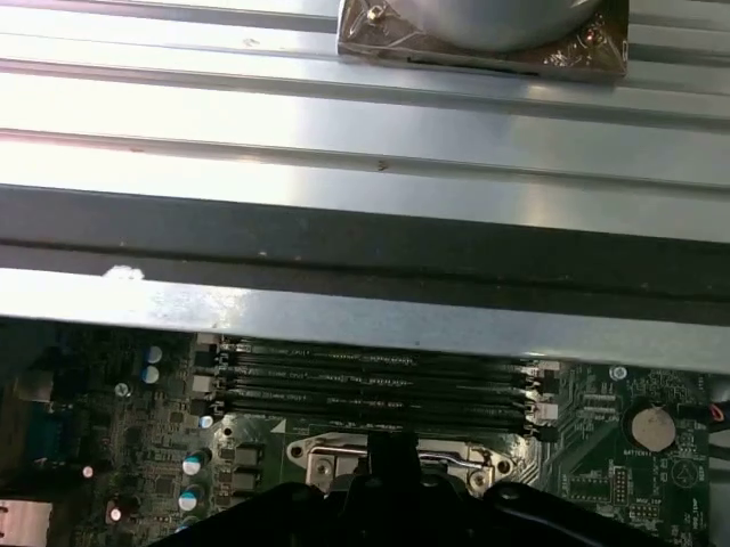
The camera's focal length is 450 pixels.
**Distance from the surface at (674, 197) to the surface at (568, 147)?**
6.3 centimeters.

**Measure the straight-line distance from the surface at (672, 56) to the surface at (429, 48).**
13.9 centimeters.

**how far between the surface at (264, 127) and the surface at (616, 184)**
19.4 centimeters.

